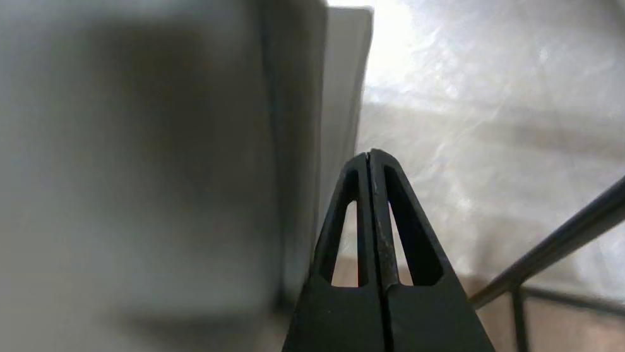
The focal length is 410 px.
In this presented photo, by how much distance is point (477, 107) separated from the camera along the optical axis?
1264 millimetres

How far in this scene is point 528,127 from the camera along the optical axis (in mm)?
1205

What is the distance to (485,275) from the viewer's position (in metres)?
0.885

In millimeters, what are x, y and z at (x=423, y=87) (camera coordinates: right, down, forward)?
(367, -290, 1325)

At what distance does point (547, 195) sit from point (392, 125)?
0.461 meters

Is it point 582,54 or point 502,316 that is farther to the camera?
point 582,54

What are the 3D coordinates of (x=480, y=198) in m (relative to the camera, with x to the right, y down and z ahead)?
(0.434, 0.057, 1.025)

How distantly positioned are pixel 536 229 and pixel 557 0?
1292mm

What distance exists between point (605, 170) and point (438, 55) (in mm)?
658

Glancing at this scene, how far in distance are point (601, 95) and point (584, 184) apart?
45.1 cm

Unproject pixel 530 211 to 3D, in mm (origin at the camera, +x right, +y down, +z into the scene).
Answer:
(554, 90, 999)

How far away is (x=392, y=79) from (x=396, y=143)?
309 millimetres

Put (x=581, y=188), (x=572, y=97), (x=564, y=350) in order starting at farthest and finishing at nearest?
(x=572, y=97) → (x=581, y=188) → (x=564, y=350)

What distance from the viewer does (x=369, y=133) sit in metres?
1.175

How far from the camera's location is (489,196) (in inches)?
40.48

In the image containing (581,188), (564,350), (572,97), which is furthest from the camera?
(572,97)

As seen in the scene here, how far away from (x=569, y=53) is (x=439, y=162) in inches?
32.63

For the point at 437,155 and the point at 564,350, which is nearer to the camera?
the point at 564,350

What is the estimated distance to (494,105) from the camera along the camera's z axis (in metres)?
1.271

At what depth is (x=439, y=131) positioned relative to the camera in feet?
3.894

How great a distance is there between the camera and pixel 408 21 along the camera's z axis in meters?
1.593

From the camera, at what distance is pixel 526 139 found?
1172 millimetres

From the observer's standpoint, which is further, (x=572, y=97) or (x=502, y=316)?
(x=572, y=97)
